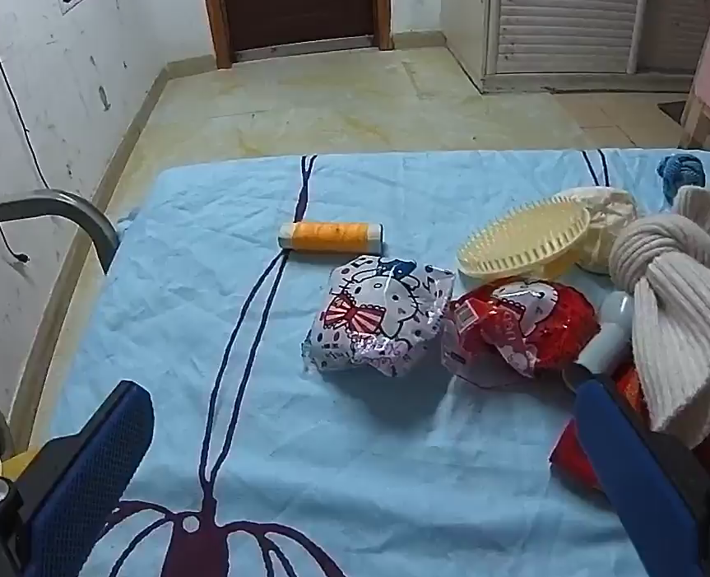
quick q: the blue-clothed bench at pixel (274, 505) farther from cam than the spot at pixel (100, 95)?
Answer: no
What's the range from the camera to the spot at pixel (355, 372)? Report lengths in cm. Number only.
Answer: 22.8
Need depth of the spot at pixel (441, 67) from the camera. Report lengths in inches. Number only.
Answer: 84.7
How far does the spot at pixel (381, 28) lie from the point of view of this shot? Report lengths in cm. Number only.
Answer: 226.8
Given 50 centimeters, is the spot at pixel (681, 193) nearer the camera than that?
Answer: yes
